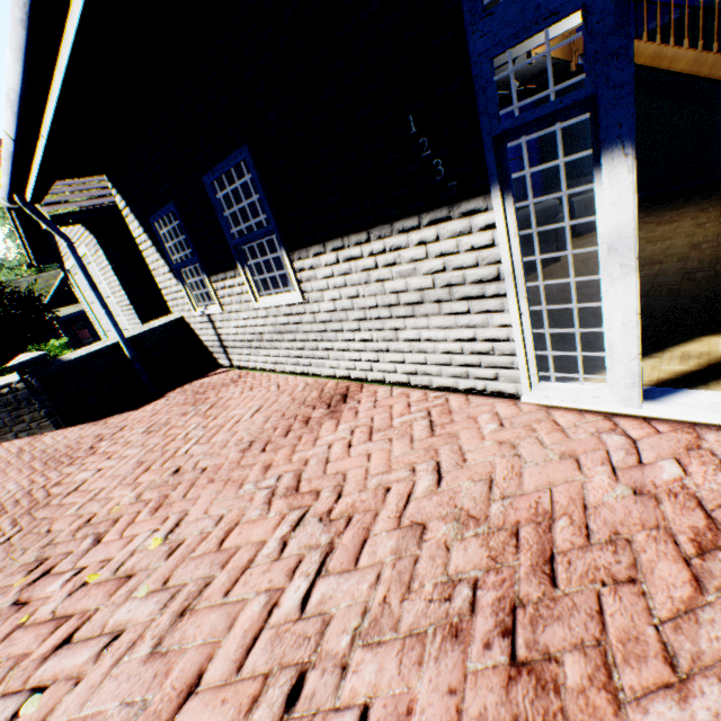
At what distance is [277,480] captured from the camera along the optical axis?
2.82 meters

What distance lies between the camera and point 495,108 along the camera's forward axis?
2.06m

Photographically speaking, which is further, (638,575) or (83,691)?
(83,691)

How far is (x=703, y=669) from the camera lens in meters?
1.20

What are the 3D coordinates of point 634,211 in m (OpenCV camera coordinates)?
(1.42, -0.77, 1.87)

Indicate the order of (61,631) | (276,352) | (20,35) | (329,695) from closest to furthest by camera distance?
(329,695) < (61,631) < (20,35) < (276,352)

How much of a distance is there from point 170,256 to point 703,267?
23.2 feet

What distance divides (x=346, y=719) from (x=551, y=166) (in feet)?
41.3

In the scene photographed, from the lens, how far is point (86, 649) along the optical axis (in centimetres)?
190

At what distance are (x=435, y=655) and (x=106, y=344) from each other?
20.8 ft

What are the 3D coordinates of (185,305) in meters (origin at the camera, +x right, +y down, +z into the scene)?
(-3.07, -0.96, 6.32)

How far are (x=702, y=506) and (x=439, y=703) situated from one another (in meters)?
1.50

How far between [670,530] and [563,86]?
11714 mm

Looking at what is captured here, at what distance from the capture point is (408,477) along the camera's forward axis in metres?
2.45

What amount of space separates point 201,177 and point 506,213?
11.9 feet

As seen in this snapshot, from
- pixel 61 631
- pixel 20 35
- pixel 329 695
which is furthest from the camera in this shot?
pixel 20 35

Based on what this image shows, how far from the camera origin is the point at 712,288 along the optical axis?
3.50 m

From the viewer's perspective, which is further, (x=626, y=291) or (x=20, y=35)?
(x=20, y=35)

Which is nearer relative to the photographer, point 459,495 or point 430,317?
point 459,495

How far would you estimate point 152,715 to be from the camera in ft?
4.98

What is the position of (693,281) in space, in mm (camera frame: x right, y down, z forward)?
(3501, -835, 3791)

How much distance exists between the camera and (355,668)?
1477 mm

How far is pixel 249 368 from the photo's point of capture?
609 cm
